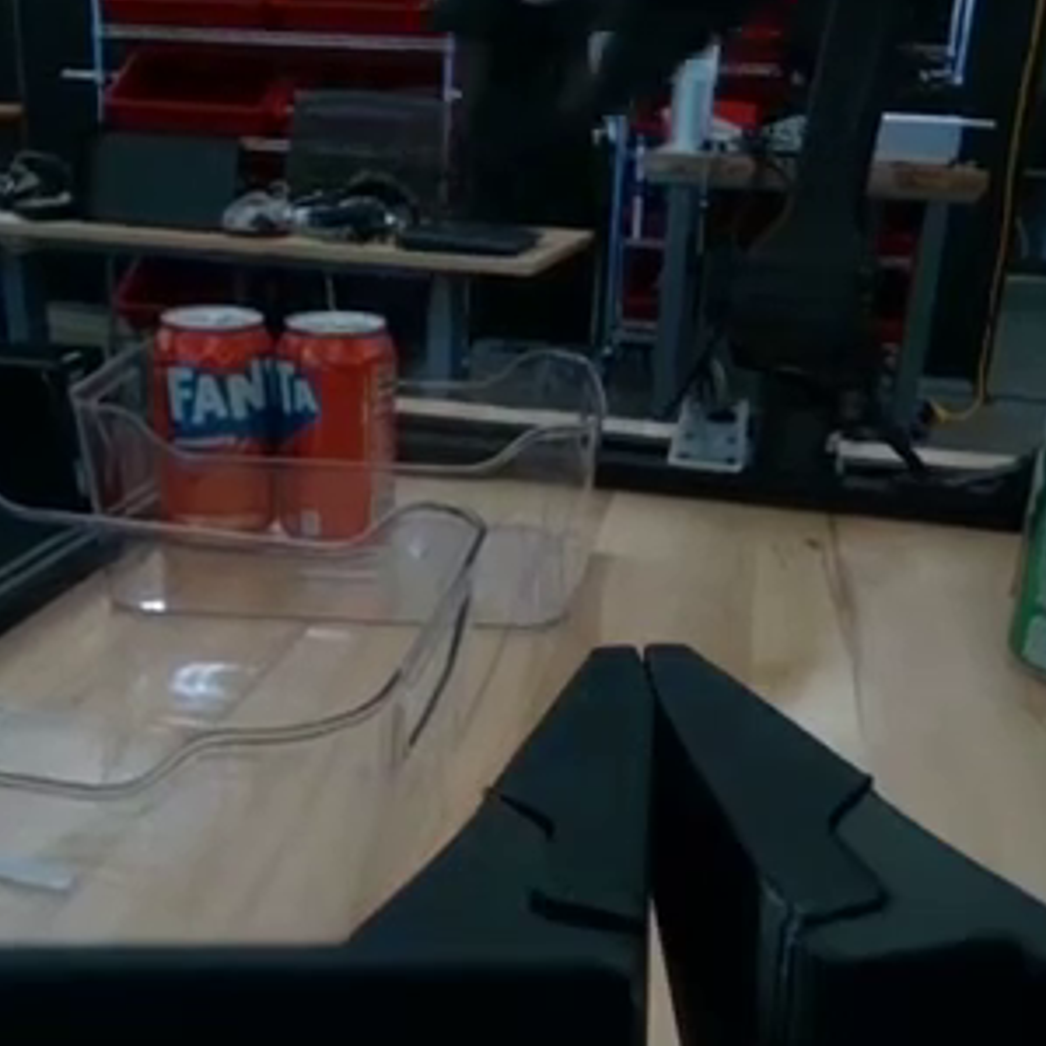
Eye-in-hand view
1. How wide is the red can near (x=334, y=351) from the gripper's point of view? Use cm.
5.9
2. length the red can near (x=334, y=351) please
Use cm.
12.5
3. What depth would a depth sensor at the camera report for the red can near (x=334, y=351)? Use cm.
61.1
